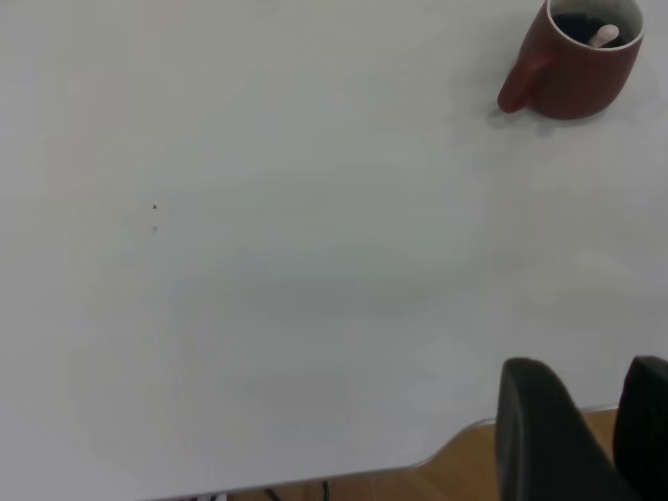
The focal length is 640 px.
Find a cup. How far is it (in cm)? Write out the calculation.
Pixel: (574, 63)
Opposite edges: (526, 36), (626, 81)
Size in pixels = √((626 − 526)² + (81 − 36)²) = 110 px
Physical size ≈ 8.8 cm
Depth = focal length × physical size / size in pixels = 640 × 8.8 / 110 = 51.2 cm
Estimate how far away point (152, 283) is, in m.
0.50
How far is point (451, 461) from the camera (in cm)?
44.1
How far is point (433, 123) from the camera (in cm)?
56.7
